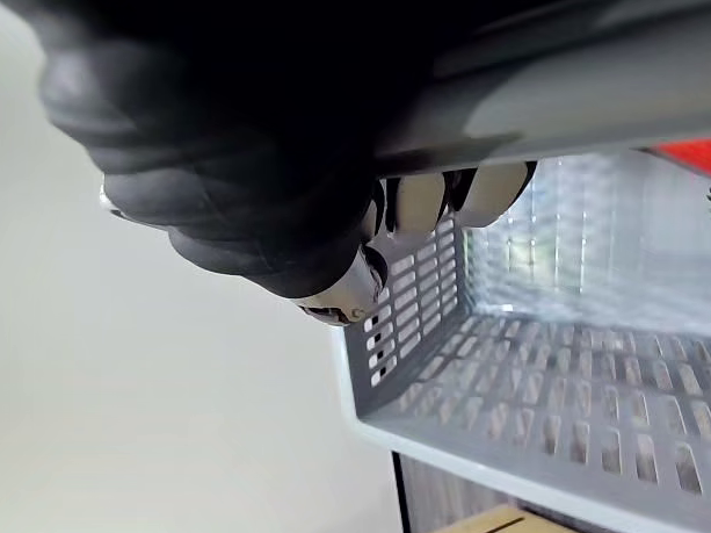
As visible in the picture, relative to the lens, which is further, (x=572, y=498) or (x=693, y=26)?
(x=572, y=498)

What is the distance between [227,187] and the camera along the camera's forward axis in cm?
5.4

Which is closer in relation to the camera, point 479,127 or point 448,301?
point 479,127

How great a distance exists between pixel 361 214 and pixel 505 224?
0.28 m

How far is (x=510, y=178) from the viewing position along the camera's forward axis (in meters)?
0.09

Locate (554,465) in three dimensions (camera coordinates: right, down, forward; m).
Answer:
(0.121, 0.120, 0.208)

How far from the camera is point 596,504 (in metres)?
0.18

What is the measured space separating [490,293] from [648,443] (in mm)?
168

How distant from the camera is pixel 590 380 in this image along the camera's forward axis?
9.87 inches

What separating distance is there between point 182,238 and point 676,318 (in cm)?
34.7

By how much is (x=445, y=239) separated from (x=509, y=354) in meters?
0.11

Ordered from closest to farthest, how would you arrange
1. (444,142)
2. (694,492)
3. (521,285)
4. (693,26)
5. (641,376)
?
(693,26) < (444,142) < (694,492) < (641,376) < (521,285)

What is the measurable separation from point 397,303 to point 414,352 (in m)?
0.05

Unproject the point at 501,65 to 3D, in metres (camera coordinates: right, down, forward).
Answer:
(0.025, -0.034, 0.060)

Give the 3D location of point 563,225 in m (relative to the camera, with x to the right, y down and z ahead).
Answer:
(0.173, -0.034, 0.294)

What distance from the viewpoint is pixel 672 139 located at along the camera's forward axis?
0.06m

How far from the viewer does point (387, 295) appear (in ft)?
0.88

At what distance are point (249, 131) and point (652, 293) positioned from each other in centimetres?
33.5

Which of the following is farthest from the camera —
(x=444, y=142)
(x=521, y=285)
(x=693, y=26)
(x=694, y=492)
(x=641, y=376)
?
(x=521, y=285)

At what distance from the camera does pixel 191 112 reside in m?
0.04

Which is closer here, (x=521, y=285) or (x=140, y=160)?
(x=140, y=160)

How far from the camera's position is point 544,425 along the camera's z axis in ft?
0.76

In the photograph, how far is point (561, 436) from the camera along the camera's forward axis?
22.2 centimetres
